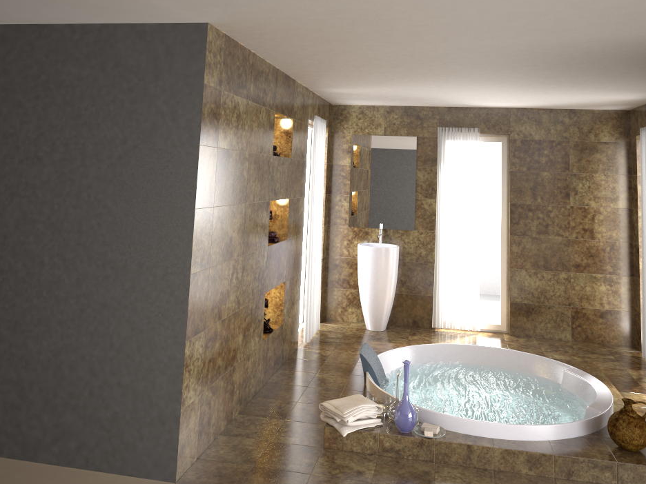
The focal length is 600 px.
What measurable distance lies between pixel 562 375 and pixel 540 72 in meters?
2.40

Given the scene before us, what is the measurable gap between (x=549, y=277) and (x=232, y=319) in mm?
3975

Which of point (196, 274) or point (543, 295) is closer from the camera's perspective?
point (196, 274)

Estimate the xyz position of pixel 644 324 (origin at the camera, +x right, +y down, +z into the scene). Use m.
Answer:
(3.12, 0.78, 6.09)

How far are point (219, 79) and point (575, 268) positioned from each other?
476cm

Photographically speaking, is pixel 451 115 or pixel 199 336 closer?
pixel 199 336

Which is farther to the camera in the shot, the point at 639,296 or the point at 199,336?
the point at 639,296

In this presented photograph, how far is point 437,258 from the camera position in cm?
690

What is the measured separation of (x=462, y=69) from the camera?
14.5ft

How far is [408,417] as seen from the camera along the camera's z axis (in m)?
3.92

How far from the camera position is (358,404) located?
4.02 meters

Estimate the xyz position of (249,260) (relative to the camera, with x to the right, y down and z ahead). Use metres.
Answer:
(-0.52, 0.13, 4.43)

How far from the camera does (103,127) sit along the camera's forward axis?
348 centimetres

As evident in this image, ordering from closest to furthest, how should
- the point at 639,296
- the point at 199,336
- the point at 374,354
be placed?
the point at 199,336 < the point at 374,354 < the point at 639,296

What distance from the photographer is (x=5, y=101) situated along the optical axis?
3596 mm

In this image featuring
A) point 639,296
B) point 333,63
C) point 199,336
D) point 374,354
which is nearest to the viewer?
point 199,336

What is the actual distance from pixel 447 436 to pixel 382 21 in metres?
2.51

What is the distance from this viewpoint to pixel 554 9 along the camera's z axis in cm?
272

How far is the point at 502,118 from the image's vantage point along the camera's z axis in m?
6.63

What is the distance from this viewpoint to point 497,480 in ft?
12.2

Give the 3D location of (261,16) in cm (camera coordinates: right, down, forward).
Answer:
(-34, -122, 309)

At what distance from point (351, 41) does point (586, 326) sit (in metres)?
4.57

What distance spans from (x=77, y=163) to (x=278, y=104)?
1.79m
